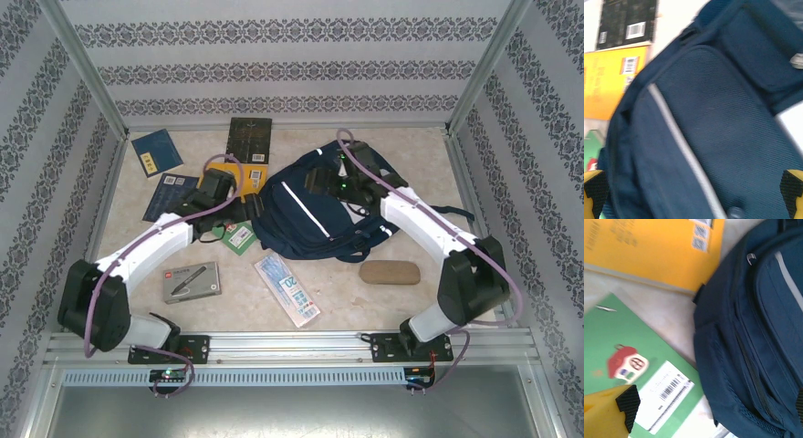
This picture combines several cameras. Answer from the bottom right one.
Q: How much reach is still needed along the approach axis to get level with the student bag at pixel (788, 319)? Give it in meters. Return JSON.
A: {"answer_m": 0.127}
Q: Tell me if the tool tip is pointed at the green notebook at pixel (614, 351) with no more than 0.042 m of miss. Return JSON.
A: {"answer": false}
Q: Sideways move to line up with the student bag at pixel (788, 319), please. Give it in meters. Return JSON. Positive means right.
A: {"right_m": 0.083}
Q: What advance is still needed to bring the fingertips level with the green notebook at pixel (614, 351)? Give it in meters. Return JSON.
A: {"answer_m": 0.076}
